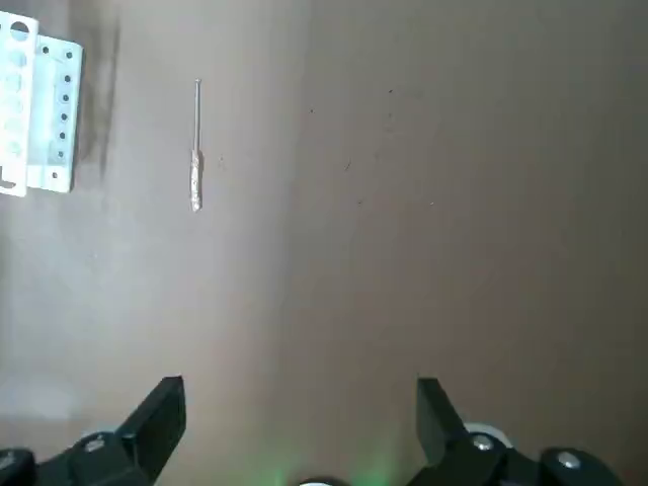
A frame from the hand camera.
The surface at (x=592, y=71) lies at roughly 58.2cm from the camera.
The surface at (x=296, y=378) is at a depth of 66.6cm.
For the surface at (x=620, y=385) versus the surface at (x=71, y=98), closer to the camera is the surface at (x=71, y=98).
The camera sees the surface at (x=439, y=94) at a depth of 58.8cm.
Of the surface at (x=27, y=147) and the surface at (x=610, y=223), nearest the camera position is the surface at (x=27, y=147).
